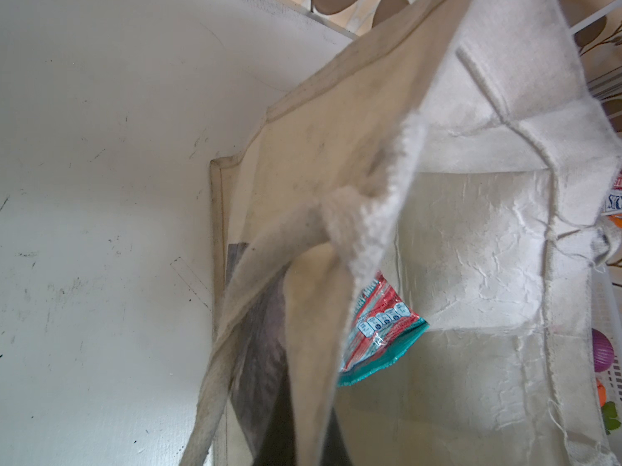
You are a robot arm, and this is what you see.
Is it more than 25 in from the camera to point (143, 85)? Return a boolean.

False

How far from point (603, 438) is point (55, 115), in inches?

20.9 in.

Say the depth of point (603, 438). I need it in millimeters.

213 mm.

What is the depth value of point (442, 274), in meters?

0.264 m.

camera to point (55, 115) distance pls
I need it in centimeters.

26.1 cm.

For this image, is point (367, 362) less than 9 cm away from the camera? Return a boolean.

False

